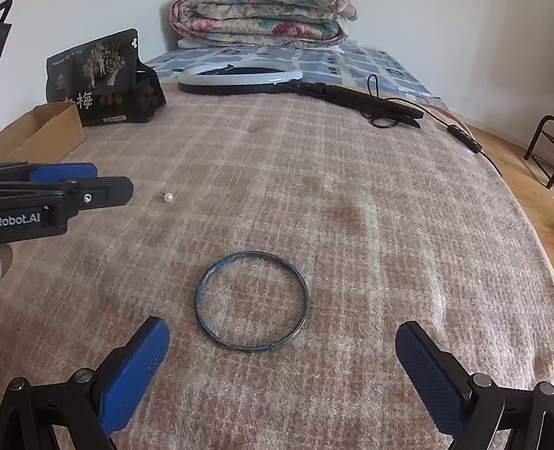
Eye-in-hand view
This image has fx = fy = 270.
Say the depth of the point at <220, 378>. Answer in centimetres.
13.1 cm
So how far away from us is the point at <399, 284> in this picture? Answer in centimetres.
17.8 cm
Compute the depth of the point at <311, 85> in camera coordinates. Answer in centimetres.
42.6 cm
